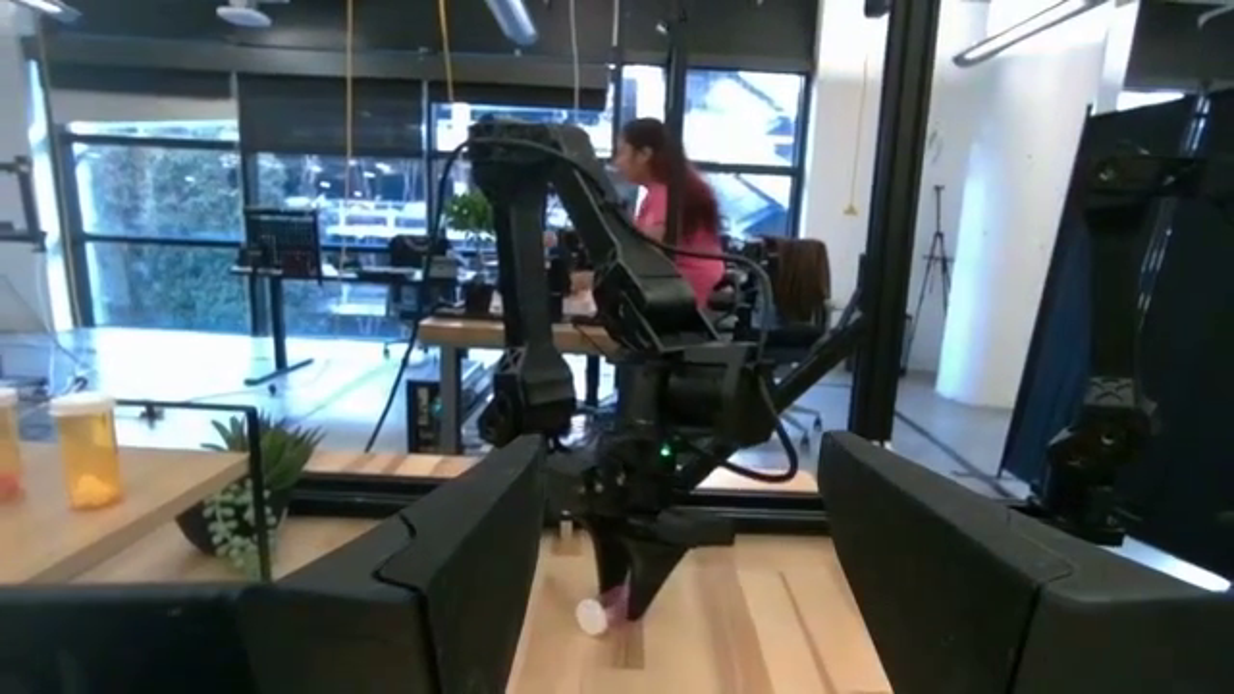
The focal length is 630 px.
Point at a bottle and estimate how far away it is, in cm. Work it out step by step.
Location: (83, 411)
Endpoints: (81, 393), (92, 508)
Apparent size = sqrt((92 - 81)^2 + (508 - 393)^2) = 116 px
Real size ≈ 6.5 cm
Depth = focal length * real size / apparent size = 630 * 6.5 / 116 = 35.3 cm
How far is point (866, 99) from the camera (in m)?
4.181
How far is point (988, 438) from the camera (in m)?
3.627
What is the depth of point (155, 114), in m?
4.165
